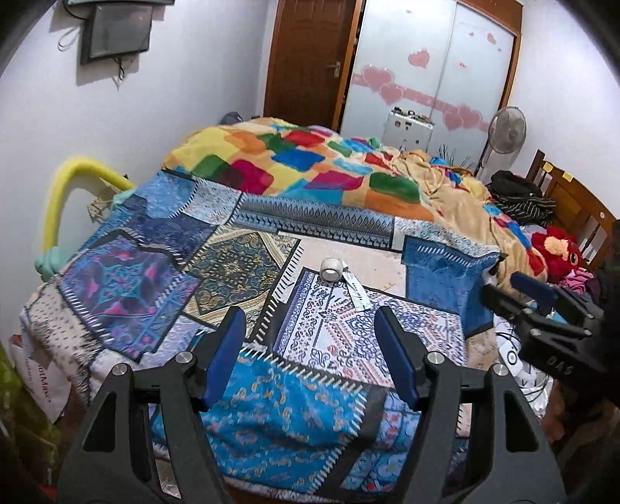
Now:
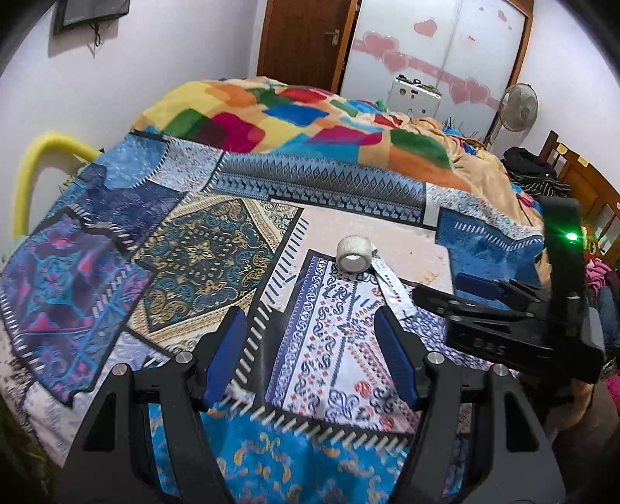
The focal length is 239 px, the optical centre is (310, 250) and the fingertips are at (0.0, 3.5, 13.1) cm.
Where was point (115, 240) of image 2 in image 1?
[171, 257]
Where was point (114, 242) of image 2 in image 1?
[170, 258]
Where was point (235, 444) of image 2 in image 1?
[252, 378]
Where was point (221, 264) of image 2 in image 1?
[246, 275]
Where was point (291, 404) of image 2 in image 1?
[288, 355]
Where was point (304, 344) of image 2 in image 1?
[298, 321]
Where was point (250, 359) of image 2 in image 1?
[265, 328]
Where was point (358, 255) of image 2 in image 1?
[333, 270]
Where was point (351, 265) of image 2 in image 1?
[329, 276]
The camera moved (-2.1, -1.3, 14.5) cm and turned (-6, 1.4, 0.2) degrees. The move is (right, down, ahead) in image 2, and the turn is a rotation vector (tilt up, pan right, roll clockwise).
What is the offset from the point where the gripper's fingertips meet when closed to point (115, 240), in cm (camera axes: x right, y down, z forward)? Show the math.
In image 1: (171, 257)
Lens distortion: too large to triangulate
Depth: about 21.7 cm
Right of the camera: about -23.6 cm
Down from the camera: about -1.2 cm
From the fingertips = (right, down, depth) - fingertips = (-23.6, -1.2, 21.7) - (0.0, 3.5, 13.1) = (-23.6, -4.7, 8.6) cm
Between the fingers? no
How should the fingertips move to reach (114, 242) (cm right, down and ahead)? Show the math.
In image 1: (170, 258)
Lens distortion: too large to triangulate
Depth: about 21.6 cm
Right of the camera: about -23.6 cm
Down from the camera: about -1.0 cm
From the fingertips = (right, down, depth) - fingertips = (-23.6, -1.0, 21.6) - (0.0, 3.5, 13.1) = (-23.6, -4.5, 8.5) cm
Between the fingers? no
